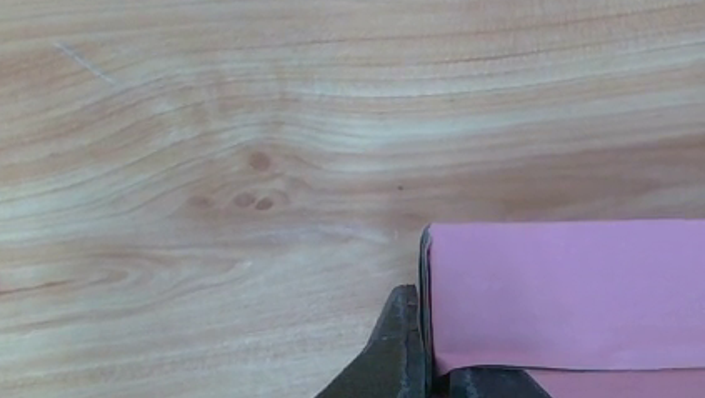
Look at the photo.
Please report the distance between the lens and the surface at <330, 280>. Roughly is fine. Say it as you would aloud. nineteen centimetres
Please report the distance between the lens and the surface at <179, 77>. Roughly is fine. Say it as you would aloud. twenty centimetres
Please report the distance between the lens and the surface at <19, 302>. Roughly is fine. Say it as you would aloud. twenty centimetres
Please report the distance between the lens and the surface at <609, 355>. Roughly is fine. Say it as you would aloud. ten centimetres
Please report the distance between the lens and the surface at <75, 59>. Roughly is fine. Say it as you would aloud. twenty centimetres
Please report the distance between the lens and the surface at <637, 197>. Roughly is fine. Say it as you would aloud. eighteen centimetres
